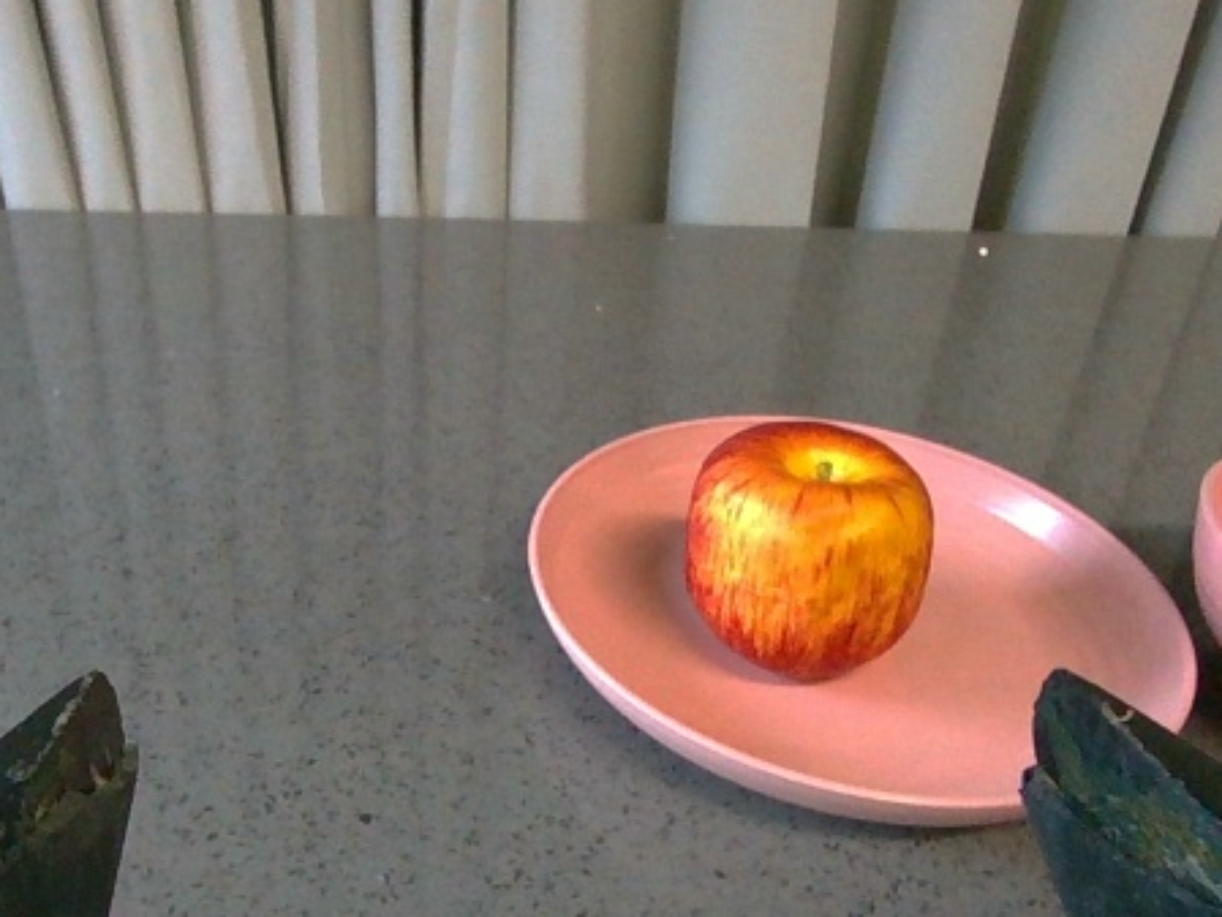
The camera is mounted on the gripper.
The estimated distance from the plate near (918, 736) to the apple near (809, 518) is 0.075 meters.
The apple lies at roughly 0.291 meters from the camera.
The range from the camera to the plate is 0.308 meters.
